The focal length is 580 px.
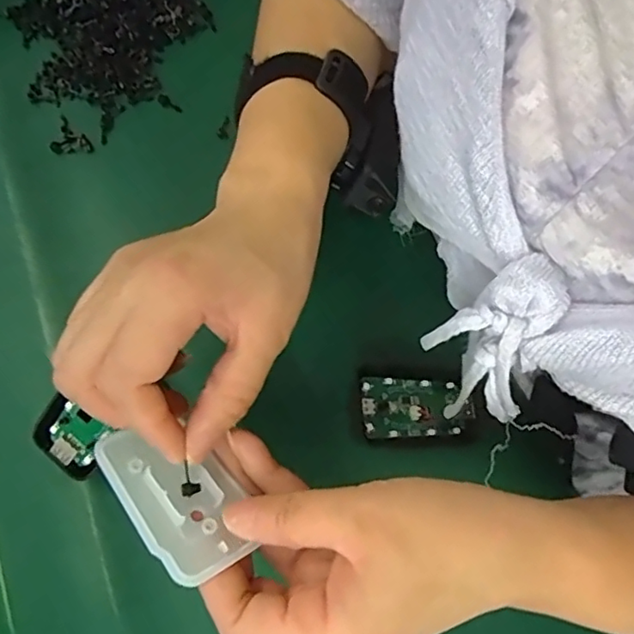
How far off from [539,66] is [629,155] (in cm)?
4.2

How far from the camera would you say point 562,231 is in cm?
20.8

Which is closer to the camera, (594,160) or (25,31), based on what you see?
(594,160)

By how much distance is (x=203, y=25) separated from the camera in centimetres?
42.6

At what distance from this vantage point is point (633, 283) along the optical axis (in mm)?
196

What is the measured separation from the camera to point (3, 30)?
41.2 centimetres

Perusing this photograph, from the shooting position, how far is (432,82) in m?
0.23

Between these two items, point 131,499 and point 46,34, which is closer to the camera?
point 131,499

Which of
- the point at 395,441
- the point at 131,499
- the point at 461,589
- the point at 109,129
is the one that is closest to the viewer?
the point at 461,589

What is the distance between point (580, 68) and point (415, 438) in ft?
0.62

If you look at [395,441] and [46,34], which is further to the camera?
[46,34]

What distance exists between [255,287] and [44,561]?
19.6 cm

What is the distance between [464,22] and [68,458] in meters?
0.27

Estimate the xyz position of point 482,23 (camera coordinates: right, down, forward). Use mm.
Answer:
(55, -98, 195)

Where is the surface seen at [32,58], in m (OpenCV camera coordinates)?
(-0.200, -0.181, 0.409)

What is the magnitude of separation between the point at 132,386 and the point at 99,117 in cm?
26.6

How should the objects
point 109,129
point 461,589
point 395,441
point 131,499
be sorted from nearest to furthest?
1. point 461,589
2. point 131,499
3. point 395,441
4. point 109,129

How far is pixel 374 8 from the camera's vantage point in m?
0.31

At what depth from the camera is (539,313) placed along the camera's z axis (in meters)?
0.21

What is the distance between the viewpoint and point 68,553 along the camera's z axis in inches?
11.84

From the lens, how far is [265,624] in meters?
0.20

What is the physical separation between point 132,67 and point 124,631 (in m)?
0.35

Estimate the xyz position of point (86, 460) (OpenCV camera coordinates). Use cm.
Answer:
(-12.1, 7.5, 30.5)
